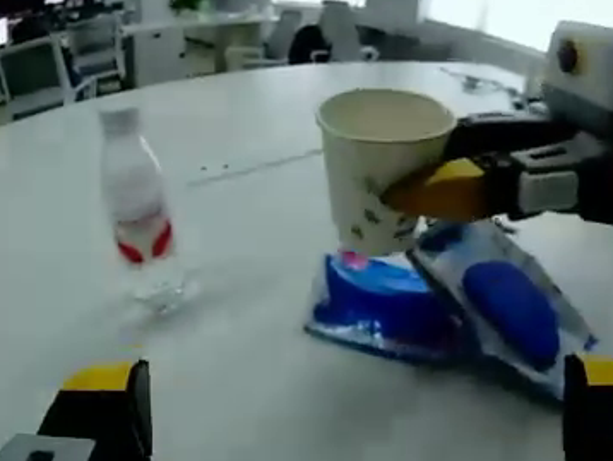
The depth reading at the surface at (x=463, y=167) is 0.159 m.
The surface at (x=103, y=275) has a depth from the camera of 0.327 m.
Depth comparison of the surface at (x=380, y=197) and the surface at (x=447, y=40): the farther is the surface at (x=447, y=40).
